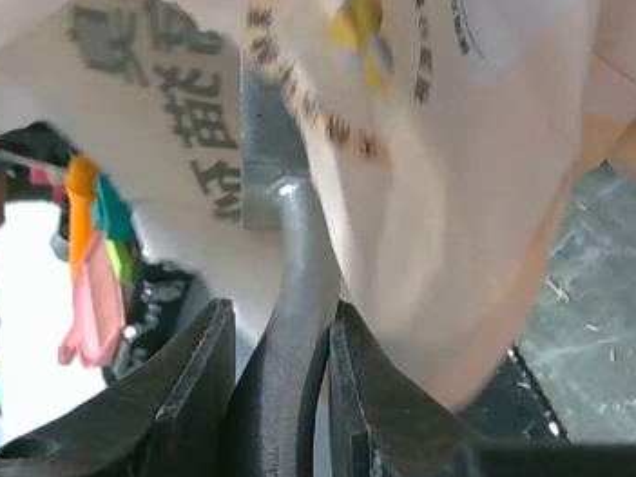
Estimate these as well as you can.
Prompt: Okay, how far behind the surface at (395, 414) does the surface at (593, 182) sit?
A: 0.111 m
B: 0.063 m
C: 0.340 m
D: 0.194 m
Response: D

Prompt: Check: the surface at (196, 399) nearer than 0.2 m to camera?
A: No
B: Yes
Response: B

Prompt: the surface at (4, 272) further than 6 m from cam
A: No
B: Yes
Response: A

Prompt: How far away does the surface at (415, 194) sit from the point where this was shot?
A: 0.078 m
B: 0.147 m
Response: B

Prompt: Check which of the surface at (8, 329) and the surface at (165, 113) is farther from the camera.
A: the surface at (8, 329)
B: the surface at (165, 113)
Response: A

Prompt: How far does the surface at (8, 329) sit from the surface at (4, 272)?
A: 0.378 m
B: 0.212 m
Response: B

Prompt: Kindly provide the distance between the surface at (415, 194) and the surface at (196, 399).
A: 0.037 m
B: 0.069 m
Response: B

